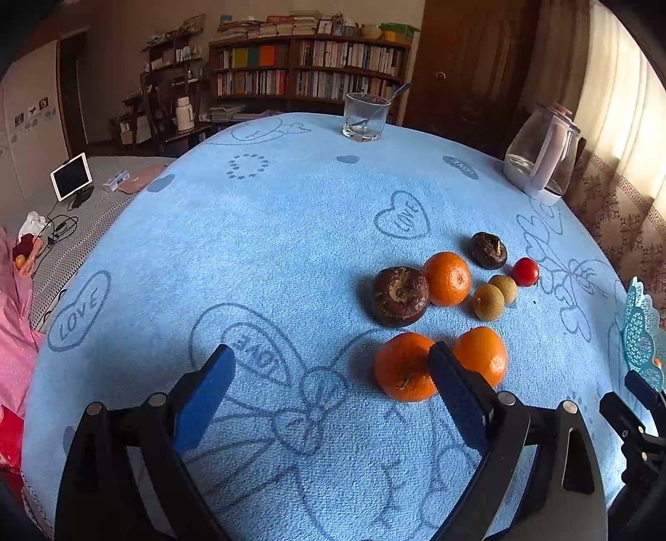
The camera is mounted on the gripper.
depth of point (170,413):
0.061 meters
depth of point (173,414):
0.061 meters
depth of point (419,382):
0.114 meters
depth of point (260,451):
0.102 meters
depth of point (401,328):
0.162 meters
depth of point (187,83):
1.377 meters
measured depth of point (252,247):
0.194 meters
